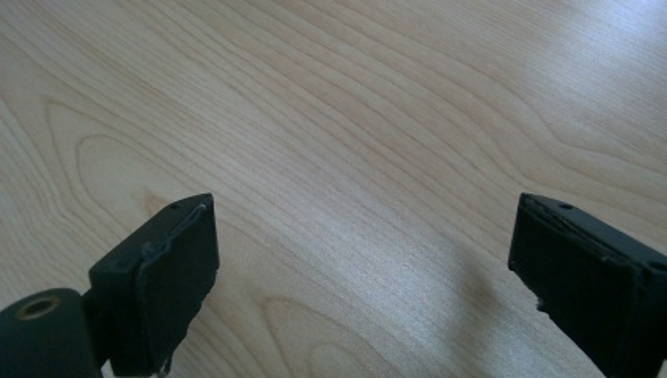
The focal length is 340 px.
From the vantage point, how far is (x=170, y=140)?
5.34 inches

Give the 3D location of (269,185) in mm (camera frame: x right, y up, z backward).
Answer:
(-23, 1, -127)

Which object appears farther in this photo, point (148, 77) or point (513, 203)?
point (148, 77)

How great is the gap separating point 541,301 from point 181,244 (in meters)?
0.083

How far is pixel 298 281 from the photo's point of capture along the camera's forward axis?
11.0 centimetres

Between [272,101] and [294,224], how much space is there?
0.187ft

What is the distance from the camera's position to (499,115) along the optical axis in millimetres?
143

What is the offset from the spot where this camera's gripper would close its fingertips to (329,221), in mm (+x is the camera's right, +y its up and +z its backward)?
(-10, -5, -8)

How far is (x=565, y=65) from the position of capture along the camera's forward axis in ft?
0.514

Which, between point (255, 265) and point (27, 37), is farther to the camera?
point (27, 37)

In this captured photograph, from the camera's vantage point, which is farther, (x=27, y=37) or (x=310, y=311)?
(x=27, y=37)

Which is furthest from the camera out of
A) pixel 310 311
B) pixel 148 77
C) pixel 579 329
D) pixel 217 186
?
pixel 148 77

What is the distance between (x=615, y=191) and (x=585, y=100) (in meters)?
0.045

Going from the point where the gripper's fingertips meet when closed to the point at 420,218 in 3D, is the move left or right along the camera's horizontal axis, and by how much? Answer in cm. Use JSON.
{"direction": "right", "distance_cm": 2.2}

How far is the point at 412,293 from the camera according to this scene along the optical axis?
0.109 metres

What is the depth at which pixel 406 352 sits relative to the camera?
10.1 centimetres

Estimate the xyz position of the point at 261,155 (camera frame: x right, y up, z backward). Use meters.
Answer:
(-0.027, 0.013, -0.133)

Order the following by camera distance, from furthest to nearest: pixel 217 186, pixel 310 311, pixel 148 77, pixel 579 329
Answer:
pixel 148 77
pixel 217 186
pixel 310 311
pixel 579 329

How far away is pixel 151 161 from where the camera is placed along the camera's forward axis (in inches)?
5.16

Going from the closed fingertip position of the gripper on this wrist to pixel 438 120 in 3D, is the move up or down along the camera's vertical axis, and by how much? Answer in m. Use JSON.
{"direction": "up", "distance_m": 0.035}

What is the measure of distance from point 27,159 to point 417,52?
0.169 meters

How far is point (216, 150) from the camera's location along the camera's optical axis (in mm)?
134

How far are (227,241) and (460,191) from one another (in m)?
0.085

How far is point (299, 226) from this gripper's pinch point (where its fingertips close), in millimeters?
22

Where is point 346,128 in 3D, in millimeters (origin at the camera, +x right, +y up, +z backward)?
(6, 24, -139)

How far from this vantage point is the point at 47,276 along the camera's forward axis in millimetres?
110
